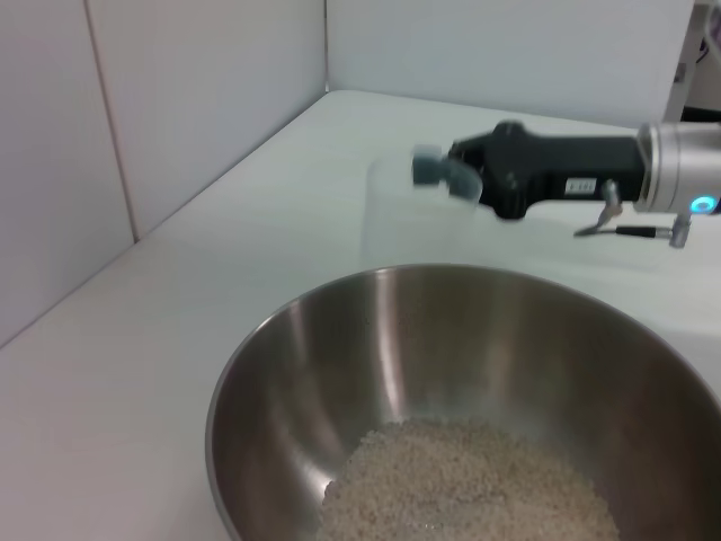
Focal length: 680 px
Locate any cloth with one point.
Can't see any cloth.
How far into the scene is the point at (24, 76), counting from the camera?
429 millimetres.
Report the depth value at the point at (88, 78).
480 millimetres.
